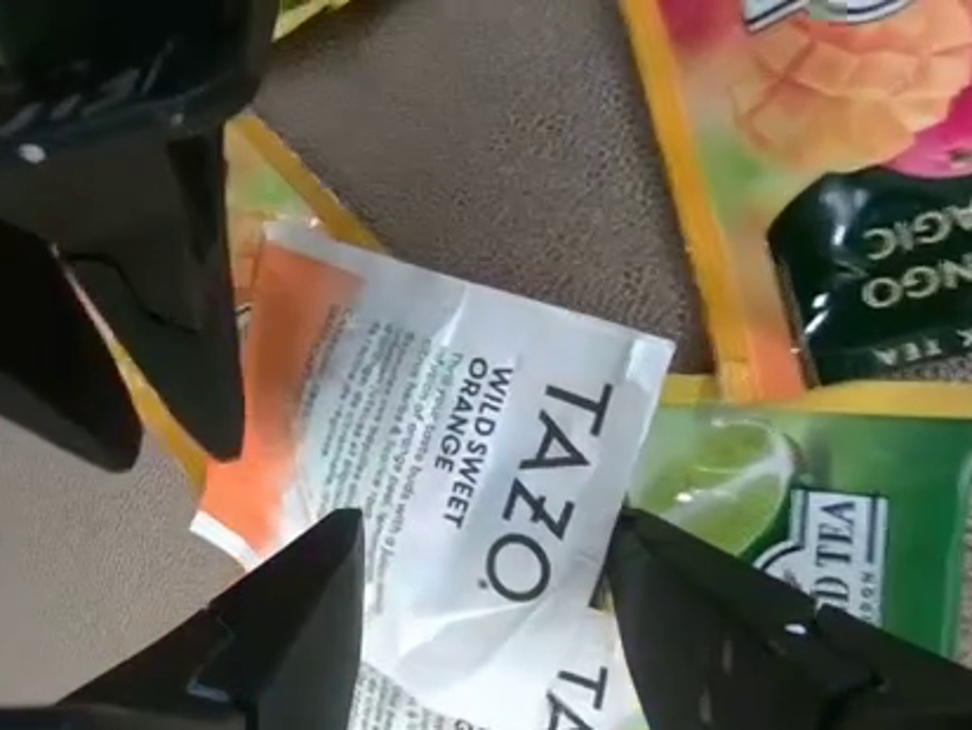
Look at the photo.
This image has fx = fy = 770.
To keep the green sachet at [817, 483] from colliding with the white TAZO packet at [450, 401], which sideways direction in the image should it not be moved, left or right?
Left.
Suppose someone pokes the green sachet at [817, 483] so it slides left in the picture; does it go toward the centre or away from the centre of the frame?
Toward the centre.
